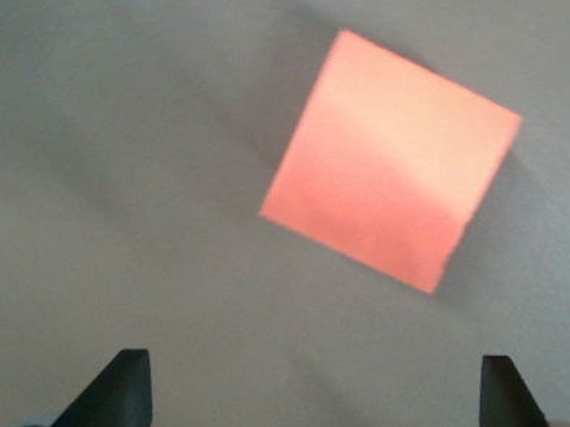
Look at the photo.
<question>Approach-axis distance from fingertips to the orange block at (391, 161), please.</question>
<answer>0.011 m</answer>
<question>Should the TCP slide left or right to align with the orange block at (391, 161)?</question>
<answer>right</answer>
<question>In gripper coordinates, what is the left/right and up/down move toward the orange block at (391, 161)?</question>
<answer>0.022 m to the right, 0.064 m up</answer>
